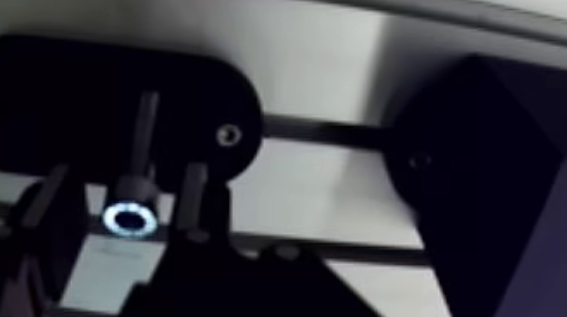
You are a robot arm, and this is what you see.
Prompt: Where along the depth axis is point (x=116, y=40), counting from the camera? Tell me briefly.
Response: Roughly 20.4 centimetres.

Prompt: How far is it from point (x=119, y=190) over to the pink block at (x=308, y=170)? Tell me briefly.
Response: The camera can't see the pink block from here.

Prompt: How far into the scene is the dark block at (x=559, y=200), counting from the camera? Tell me briefly.
Response: It's 16.2 centimetres away.

